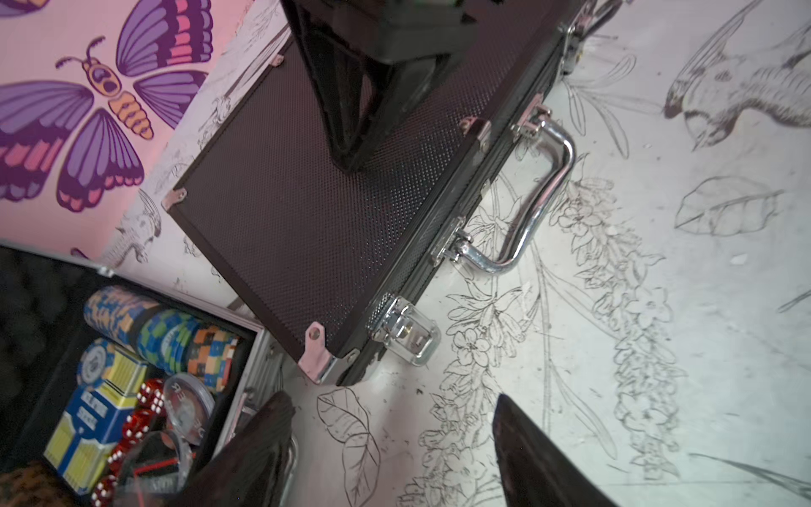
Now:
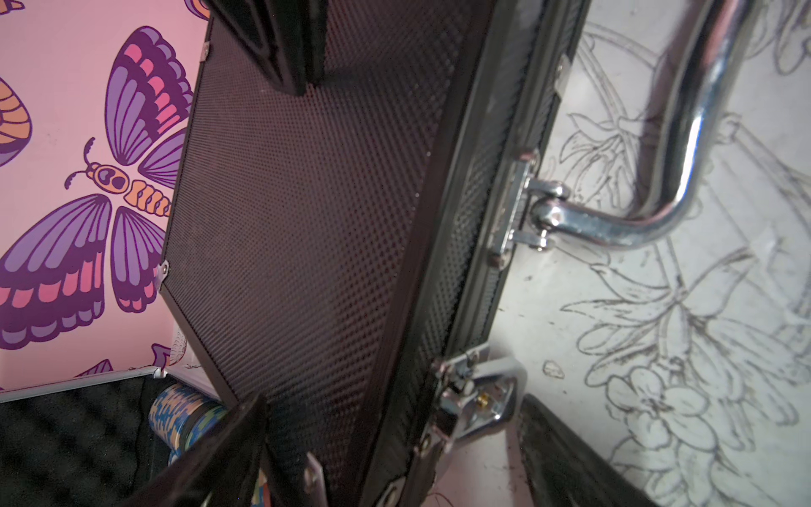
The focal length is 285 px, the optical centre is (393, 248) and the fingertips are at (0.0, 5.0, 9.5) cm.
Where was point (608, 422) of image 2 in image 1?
[450, 352]
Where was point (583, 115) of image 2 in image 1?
[483, 209]
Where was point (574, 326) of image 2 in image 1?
[449, 305]
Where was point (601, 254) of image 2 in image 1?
[471, 275]
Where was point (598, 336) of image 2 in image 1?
[458, 312]
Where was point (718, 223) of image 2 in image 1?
[515, 274]
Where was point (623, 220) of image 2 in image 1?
[489, 261]
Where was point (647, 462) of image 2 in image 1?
[460, 371]
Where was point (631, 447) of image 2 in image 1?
[456, 364]
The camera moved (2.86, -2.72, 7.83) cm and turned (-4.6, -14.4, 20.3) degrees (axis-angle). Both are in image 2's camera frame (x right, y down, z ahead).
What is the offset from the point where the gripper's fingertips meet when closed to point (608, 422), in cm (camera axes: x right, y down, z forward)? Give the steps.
Same point in image 1: (450, 352)
Lens distortion: small
Corrected for the turn = (450, 352) rotated by (4.6, 14.4, -20.3) degrees = (559, 295)
Disparity in y = 295 − 422 = -127 px
Pixels from centre = 295 − 248 = 47 px
Depth = (focal length × move down − pixels from centre × move ahead) / disparity = (285 × (-2.72) − 47 × 7.83) / (-127) = (-775.2 − 368.01) / (-127) = -1143.21 / (-127) = 9.0 cm
Right of the camera ≈ 6.8 cm
Down from the camera ≈ 5.2 cm
Offset = (right, down, depth) − fingertips = (6.8, 5.2, 9.0) − (0.0, 5.0, 9.5) = (6.8, 0.2, -0.5) cm
Is that point where the fingertips would close? no
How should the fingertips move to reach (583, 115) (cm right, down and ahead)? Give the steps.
Same point in image 1: (483, 209)
Lens distortion: small
Corrected for the turn = (483, 209) rotated by (4.6, 14.4, -20.3) degrees = (544, 133)
Disparity in x = 544 − 583 = -39 px
Pixels from centre = 544 − 393 = 151 px
Depth = (focal length × move right − pixels from centre × move ahead) / disparity = (285 × 2.86 − 151 × 7.83) / (-39) = (815.1 − 1182.33) / (-39) = -367.23 / (-39) = 9.4 cm
Right of the camera ≈ 6.3 cm
Down from the camera ≈ -4.1 cm
Offset = (right, down, depth) − fingertips = (6.3, -4.1, 9.4) − (0.0, 5.0, 9.5) = (6.3, -9.1, -0.1) cm
Is that point where the fingertips would close? no
